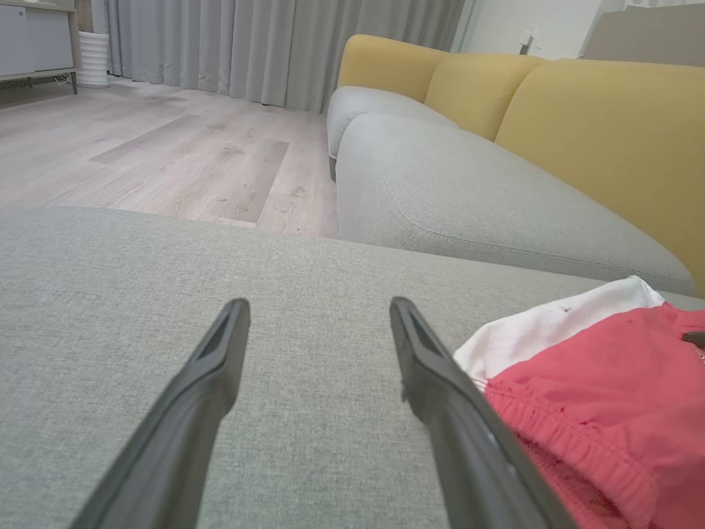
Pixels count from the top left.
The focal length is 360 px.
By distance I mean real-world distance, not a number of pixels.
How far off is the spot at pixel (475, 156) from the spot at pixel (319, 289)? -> 80.4 cm
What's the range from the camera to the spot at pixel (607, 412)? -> 16.8 cm
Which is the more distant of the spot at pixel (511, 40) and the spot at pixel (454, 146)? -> The spot at pixel (511, 40)
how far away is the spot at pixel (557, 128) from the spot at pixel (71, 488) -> 138.4 cm
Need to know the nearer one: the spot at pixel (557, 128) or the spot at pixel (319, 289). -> The spot at pixel (319, 289)
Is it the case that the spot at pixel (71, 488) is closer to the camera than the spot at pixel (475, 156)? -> Yes
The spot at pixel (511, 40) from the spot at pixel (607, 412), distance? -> 264.2 cm
